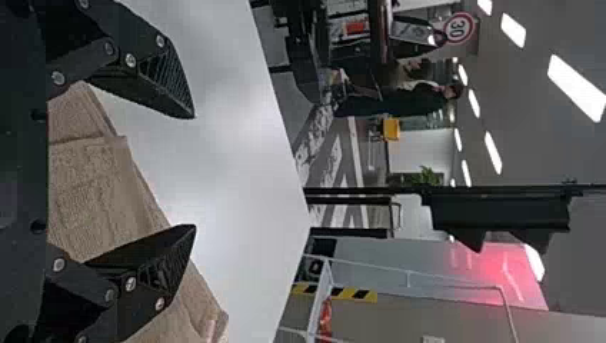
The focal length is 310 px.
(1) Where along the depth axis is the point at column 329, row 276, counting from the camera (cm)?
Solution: 220.7
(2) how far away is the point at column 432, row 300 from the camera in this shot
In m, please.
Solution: 2.148
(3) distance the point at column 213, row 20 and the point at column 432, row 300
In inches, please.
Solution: 89.8
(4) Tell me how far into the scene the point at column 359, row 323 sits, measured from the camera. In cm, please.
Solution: 211.6
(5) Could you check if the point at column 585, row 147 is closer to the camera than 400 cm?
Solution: yes
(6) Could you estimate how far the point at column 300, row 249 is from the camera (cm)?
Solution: 69.5
